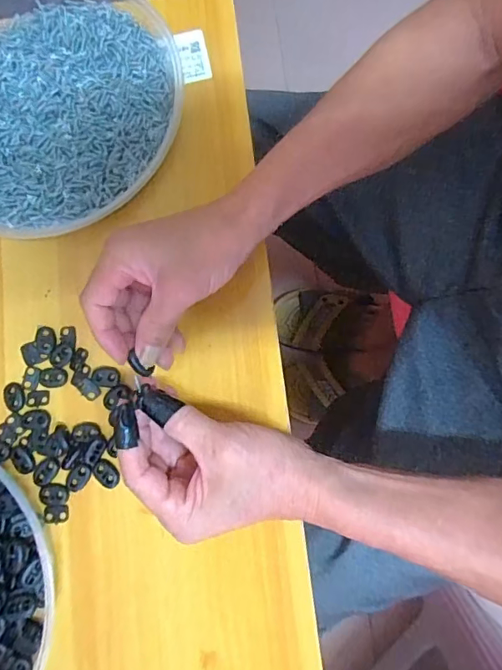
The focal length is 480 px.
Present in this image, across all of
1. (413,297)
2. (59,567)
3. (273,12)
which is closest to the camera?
(59,567)

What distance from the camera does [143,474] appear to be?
29.7 cm

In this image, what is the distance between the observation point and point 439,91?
324mm

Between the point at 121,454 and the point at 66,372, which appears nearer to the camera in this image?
the point at 121,454

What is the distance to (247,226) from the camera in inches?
12.27

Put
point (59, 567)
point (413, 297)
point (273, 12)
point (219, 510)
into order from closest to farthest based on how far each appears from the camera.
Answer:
point (219, 510), point (59, 567), point (413, 297), point (273, 12)

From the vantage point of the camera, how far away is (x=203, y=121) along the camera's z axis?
15.58 inches

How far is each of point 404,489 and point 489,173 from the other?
297 mm

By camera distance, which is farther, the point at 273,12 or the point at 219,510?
the point at 273,12

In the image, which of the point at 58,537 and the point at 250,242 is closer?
the point at 250,242

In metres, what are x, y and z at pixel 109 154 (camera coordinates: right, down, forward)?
(-0.116, -0.150, 0.378)

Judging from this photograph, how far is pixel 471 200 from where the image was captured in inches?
17.16

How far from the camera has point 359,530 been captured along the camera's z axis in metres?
0.312

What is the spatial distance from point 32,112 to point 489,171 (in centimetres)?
40.8

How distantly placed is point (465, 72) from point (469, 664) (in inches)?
27.78

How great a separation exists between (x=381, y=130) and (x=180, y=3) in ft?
0.764

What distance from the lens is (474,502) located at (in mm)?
318

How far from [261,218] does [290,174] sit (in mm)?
36

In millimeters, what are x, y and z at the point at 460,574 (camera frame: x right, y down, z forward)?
(123, 138, 304)

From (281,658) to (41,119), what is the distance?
0.448 meters

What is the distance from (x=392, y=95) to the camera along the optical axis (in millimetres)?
320

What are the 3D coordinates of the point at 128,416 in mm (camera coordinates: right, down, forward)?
(-76, 48, 303)

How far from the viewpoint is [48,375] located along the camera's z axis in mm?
378
